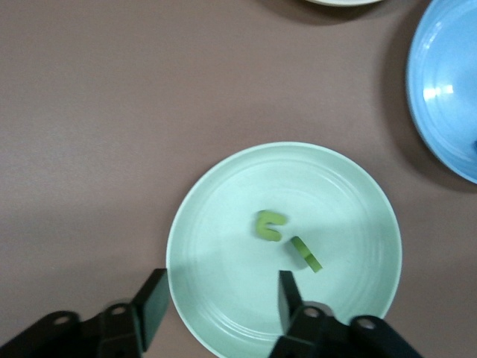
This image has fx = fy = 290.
<question>Does reaching the blue plate at (441, 76) mean moving the hand left or right? Return JSON.</question>
<answer>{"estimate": "right"}</answer>
<question>How far off is the blue plate at (441, 76) from whoever took this picture (mm)? Return JSON.</question>
<answer>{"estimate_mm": 252}</answer>
<question>Homework: in the wrist camera image, how far above or below the gripper axis is the blue plate at (441, 76) (mm)? Return JSON. Count up as positive.</question>
<answer>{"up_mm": 147}</answer>
